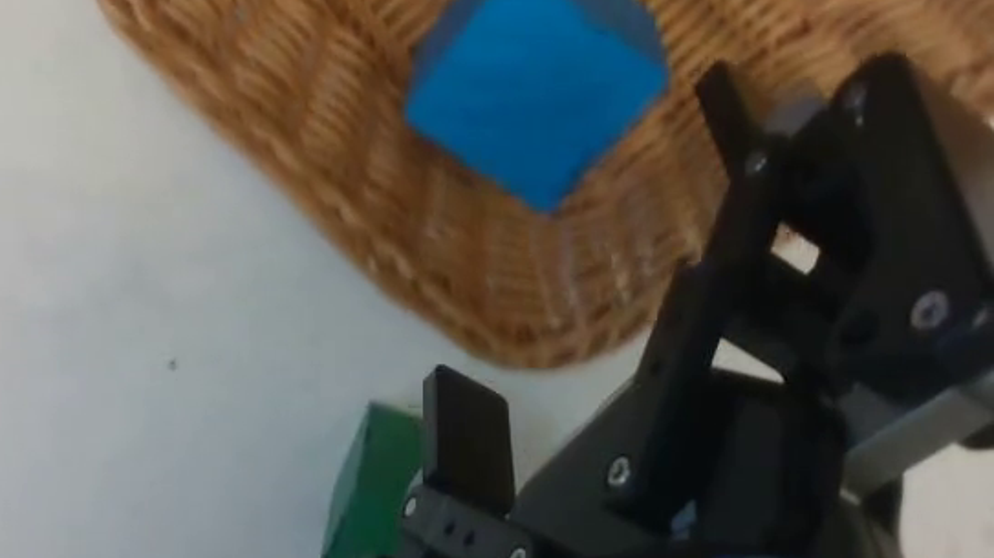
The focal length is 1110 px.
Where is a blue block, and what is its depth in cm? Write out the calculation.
Location: (540, 66)
Edge pixels: (450, 8), (624, 133)
Size in the image = √((624 − 450)² + (133 − 8)²) = 214 px
Physical size ≈ 5.8 cm
Distance = focal length × physical size ÷ size in the image = 1110 × 5.8 ÷ 214 = 30.1 cm
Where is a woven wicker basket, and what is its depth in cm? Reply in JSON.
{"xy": [288, 39], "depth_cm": 31.7}
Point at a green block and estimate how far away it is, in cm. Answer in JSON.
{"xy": [381, 465], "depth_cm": 41.0}
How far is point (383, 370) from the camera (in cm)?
42.6
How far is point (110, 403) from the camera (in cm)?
44.8
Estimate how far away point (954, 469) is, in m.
0.434
